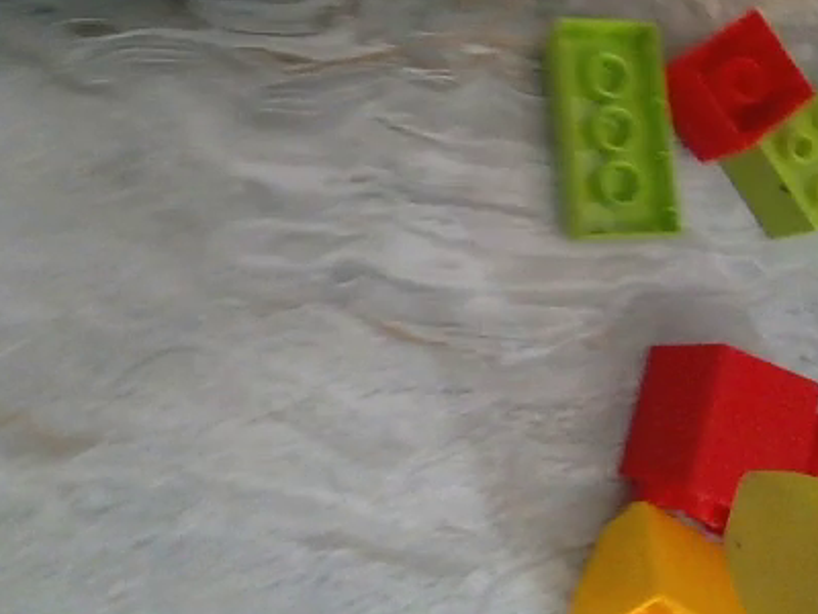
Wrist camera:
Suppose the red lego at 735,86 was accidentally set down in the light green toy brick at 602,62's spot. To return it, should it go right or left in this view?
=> right
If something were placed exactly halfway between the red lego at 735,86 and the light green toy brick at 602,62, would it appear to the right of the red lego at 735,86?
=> no
